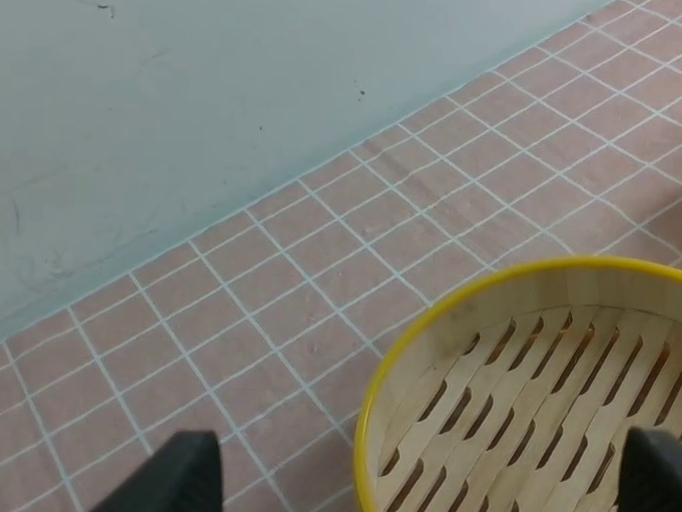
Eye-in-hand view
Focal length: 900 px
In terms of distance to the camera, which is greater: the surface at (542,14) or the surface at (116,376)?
The surface at (542,14).

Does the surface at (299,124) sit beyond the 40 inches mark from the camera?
No.

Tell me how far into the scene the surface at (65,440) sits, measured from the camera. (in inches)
About 22.8 inches.

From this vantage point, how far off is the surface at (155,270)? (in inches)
About 26.7 inches.

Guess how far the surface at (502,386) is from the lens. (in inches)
About 19.8 inches.

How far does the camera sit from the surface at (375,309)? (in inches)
About 23.7 inches.

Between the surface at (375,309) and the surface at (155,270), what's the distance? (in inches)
About 7.0 inches.

